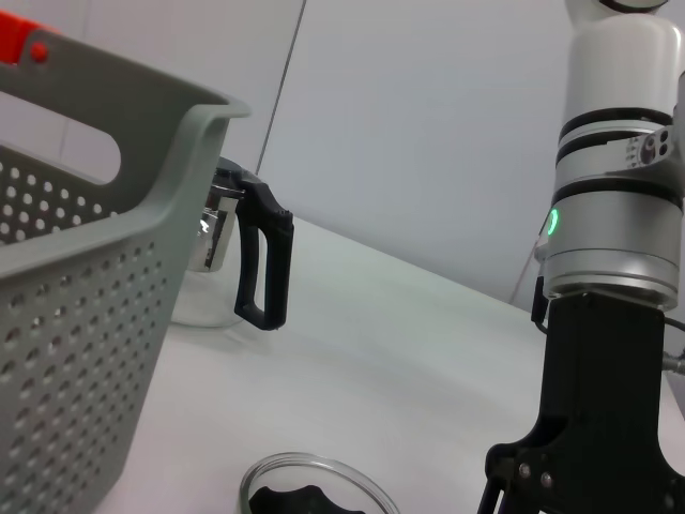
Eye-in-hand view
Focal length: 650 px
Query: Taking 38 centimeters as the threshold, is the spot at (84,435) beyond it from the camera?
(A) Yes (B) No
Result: (B)
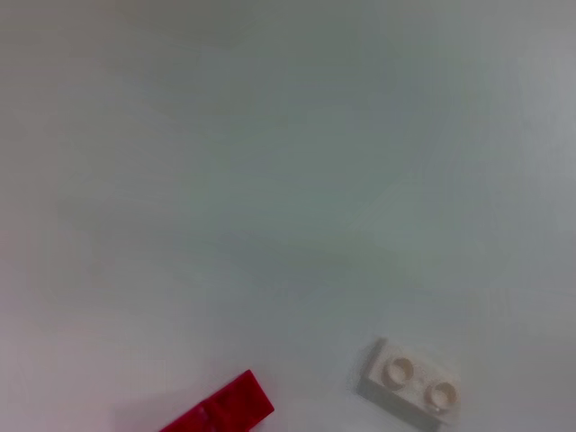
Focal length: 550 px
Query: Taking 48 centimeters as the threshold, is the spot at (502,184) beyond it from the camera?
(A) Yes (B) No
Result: (B)
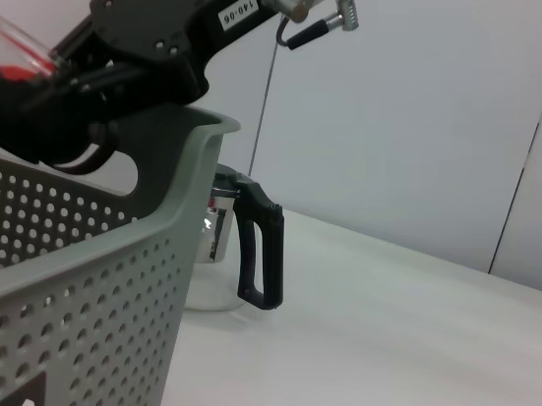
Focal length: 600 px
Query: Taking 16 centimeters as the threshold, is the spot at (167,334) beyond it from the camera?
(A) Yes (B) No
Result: (A)
